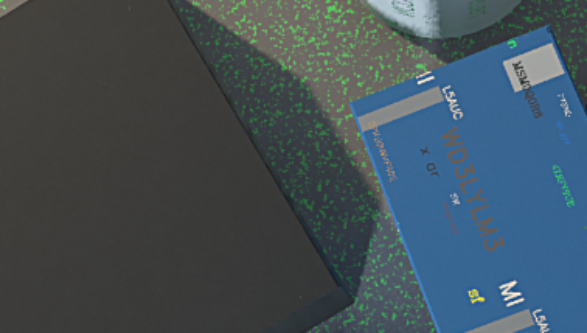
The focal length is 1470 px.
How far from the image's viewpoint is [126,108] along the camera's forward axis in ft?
1.949

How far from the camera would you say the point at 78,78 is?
23.58 inches

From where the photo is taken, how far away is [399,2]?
1.977 ft

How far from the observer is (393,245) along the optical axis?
2.087ft

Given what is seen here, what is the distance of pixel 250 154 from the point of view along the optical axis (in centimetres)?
58.4

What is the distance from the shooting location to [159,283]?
579 millimetres

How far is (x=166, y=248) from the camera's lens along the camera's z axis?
58.1cm

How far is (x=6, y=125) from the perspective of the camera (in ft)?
1.966
